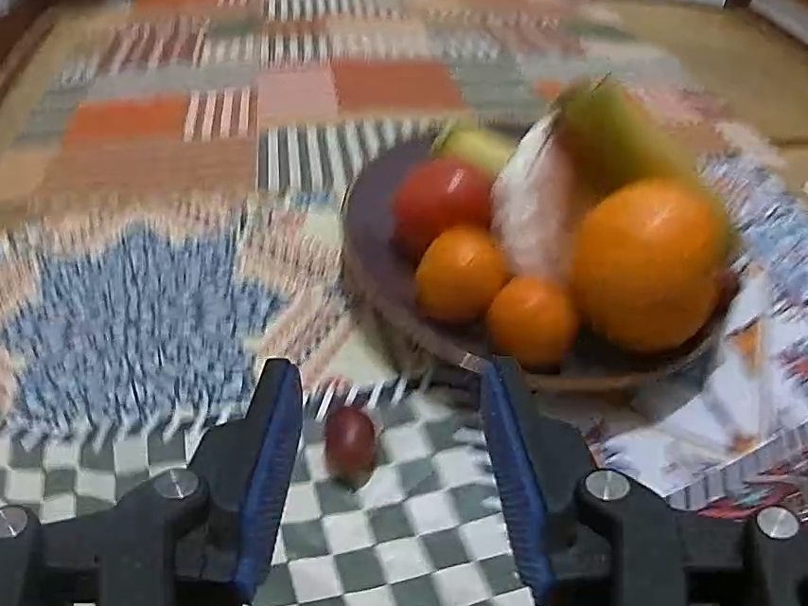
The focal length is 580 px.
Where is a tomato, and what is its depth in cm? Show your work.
Pixel: (443, 195)
Endpoints: (394, 224), (492, 178)
Size in pixels = √((492 - 394)² + (224 - 178)²) = 108 px
Real size ≈ 4.7 cm
Distance from the camera = focal length · real size / size in pixels = 580 · 4.7 / 108 = 25.2 cm
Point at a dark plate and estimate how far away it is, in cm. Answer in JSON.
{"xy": [380, 276], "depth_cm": 24.5}
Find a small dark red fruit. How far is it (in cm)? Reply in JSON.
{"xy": [348, 426], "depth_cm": 19.5}
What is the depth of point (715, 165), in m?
0.376
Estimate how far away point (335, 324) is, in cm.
25.2
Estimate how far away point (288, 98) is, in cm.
79.0
